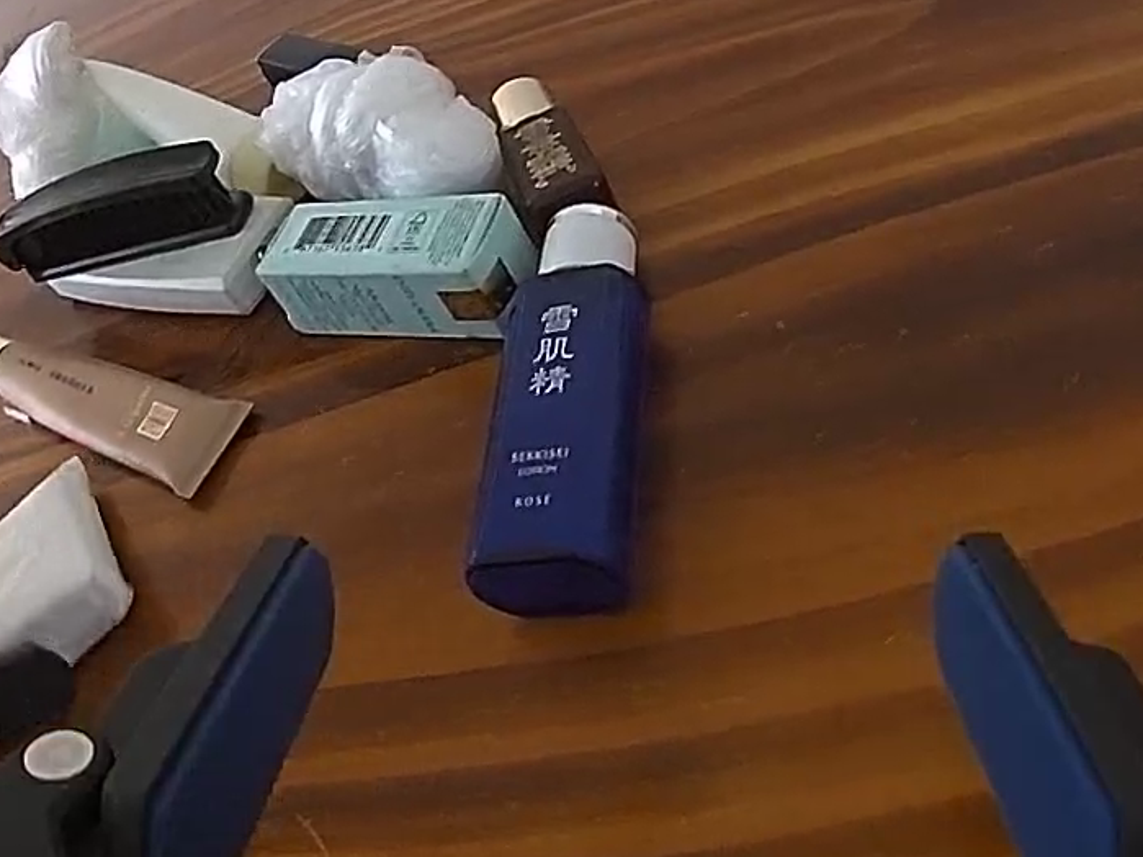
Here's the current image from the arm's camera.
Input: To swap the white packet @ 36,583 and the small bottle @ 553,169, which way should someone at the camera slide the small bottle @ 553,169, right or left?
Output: Left
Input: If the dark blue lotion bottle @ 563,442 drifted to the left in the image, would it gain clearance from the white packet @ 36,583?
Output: No
